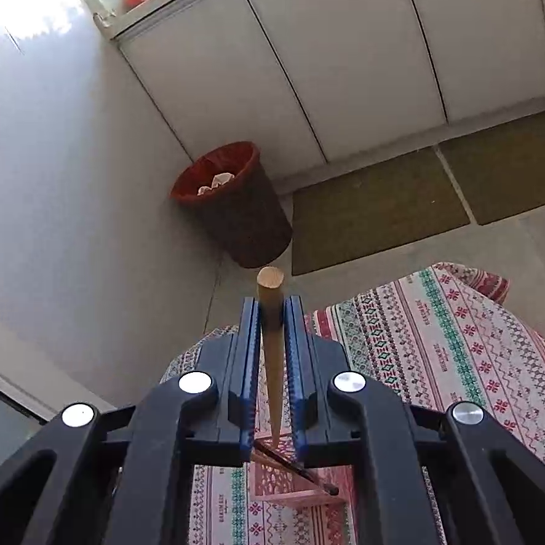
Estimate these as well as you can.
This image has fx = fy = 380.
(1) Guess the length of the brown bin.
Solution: 36.9 cm
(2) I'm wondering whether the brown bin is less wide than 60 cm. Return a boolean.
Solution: true
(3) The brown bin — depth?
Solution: 99.1 cm
